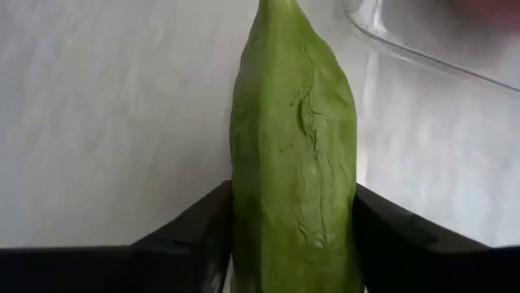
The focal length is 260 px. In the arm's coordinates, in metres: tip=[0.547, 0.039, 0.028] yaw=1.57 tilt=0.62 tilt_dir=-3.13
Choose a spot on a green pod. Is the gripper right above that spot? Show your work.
Green pod: at (294, 163)
Where the gripper would land: (286, 192)
Offset right in the image ≈ 0.000 m
Offset up in the image ≈ 0.006 m
Image right, in the arm's axes = (cos(yaw), sin(yaw)) = (cos(1.57), sin(1.57)) = (0.001, 1.000)
Image up, in the arm's axes = (-sin(yaw), cos(yaw)) = (-1.000, 0.001)
Move = offset right × image right + offset up × image up = 0.000 × (0.001, 1.000) + 0.006 × (-1.000, 0.001) = (-0.006, 0.000) m
Target = tip + move = (0.547, 0.039) + (-0.006, 0.000) = (0.541, 0.039) m
Length of the move = √((-0.006)² + 0.000²) = 0.006 m
Lined up (within 0.02 m)? 0.006 < 0.02, so yes
